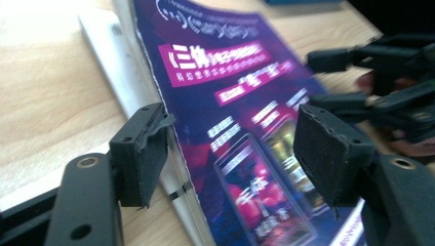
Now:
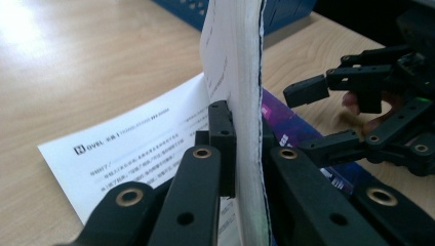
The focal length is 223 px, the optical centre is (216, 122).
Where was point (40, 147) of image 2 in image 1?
[81, 17]
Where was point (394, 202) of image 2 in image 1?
on the gripper
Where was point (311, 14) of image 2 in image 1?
[343, 2]
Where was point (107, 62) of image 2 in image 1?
out of view
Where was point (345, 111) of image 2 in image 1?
[357, 90]
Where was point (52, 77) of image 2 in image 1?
out of view
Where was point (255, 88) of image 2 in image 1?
moved
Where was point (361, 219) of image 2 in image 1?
on the gripper
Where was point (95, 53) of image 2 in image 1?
out of view
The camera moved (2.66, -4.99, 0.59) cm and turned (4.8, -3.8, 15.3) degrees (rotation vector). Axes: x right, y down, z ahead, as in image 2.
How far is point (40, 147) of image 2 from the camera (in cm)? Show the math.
In image 1: (81, 17)
Lens distortion: small
Corrected for the turn = (81, 17) rotated by (-4.8, 3.8, -15.3) degrees = (85, 77)
Disparity in y = 77 - 147 = -70 px
Pixels from centre = 77 - 122 = -45 px
Depth = (focal length · move down - pixels from centre · move ahead) / disparity = (223 · (-4.99) - (-45) · 0.59) / (-70) = (-1112.77 - (-26.55)) / (-70) = -1086.22 / (-70) = 15.5 cm
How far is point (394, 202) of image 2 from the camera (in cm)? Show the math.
In image 1: it moves with the camera, so can't triangulate
Estimated depth ≈ 5.7 cm
